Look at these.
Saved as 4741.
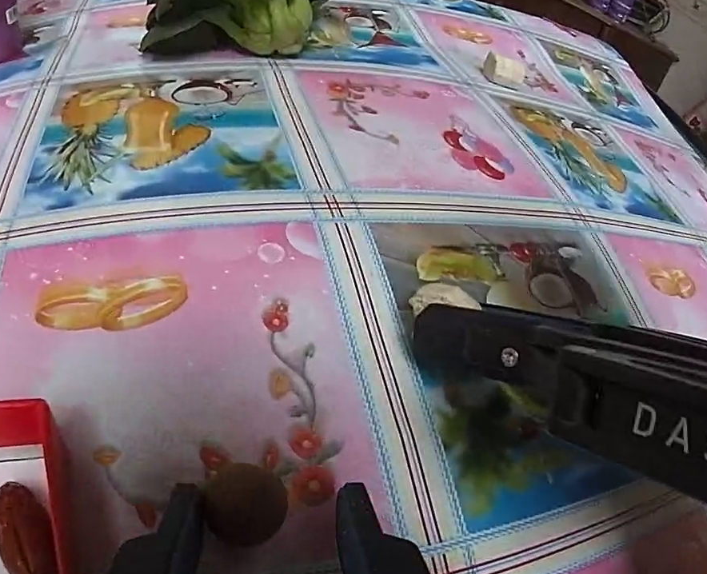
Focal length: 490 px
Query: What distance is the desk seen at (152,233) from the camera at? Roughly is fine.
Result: 18 cm
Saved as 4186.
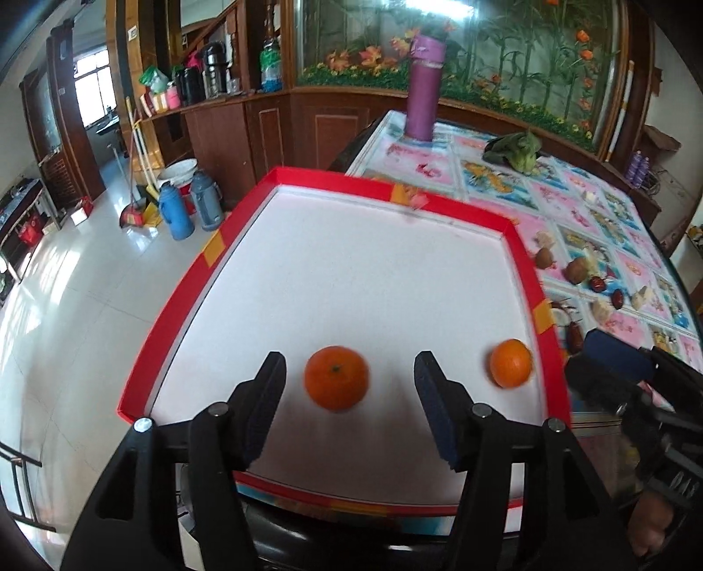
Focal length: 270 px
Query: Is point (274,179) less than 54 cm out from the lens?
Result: yes
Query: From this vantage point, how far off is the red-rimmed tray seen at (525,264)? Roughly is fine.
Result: 21 cm
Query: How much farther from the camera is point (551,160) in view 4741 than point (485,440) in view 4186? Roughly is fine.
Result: 24 cm
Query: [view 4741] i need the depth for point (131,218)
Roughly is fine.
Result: 18 cm
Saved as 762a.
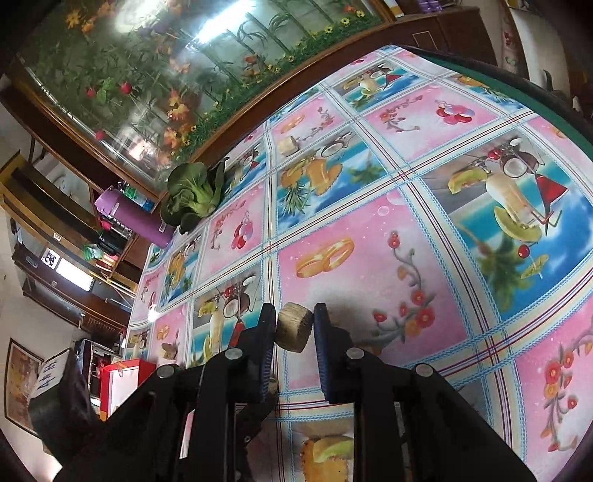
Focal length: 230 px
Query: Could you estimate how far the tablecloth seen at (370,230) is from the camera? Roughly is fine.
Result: 17 cm
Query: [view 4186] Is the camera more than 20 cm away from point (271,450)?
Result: no
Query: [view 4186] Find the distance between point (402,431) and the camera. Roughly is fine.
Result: 13 cm
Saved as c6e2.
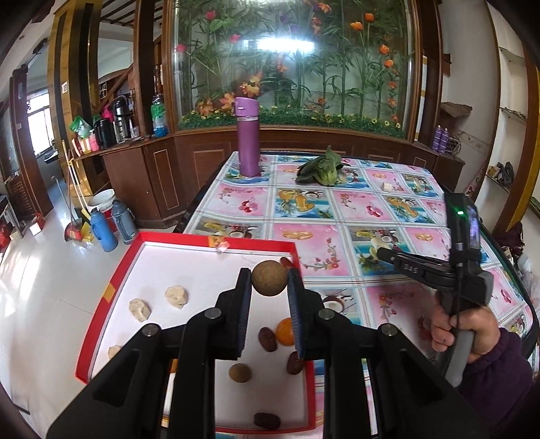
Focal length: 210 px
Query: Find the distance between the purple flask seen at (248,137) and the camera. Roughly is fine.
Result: 52 cm
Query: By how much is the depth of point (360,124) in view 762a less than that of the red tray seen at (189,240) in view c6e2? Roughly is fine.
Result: 7 cm
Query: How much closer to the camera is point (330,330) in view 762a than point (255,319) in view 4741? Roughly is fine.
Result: 7 cm
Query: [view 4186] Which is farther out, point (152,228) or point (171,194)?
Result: point (152,228)
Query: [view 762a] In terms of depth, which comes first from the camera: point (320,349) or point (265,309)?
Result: point (320,349)
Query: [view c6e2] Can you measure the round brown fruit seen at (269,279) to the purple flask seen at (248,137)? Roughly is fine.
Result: 49 cm
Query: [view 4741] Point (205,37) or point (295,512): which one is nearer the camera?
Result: point (295,512)
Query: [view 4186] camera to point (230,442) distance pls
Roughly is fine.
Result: 6 cm
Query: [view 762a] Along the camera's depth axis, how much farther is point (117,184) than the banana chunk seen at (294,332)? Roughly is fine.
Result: 114 cm
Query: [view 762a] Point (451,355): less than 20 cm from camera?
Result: yes
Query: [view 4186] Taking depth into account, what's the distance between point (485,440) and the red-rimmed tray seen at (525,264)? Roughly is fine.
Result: 21 cm
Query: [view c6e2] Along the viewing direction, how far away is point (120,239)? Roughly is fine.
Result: 144 cm
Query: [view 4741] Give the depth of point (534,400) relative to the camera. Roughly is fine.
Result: 17 cm
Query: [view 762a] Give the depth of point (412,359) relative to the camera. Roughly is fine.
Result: 11 cm
